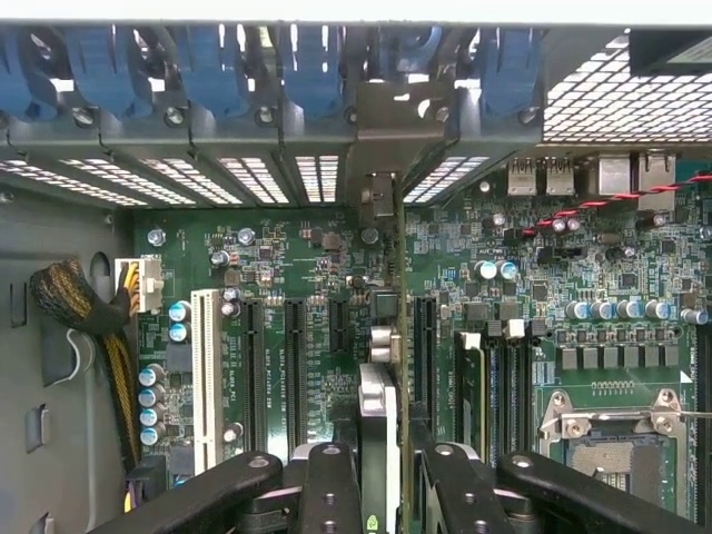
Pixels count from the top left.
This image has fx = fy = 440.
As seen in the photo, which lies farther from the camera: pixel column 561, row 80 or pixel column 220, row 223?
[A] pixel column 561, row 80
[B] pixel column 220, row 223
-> B
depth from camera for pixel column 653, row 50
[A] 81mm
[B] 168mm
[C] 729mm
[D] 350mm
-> A
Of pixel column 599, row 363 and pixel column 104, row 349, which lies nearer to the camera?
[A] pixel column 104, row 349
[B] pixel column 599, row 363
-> A
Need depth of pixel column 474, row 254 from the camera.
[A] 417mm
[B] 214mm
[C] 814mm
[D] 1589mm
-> B
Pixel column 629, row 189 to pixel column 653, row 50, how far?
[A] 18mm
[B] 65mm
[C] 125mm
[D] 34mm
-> C
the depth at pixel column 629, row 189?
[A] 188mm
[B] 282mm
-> A
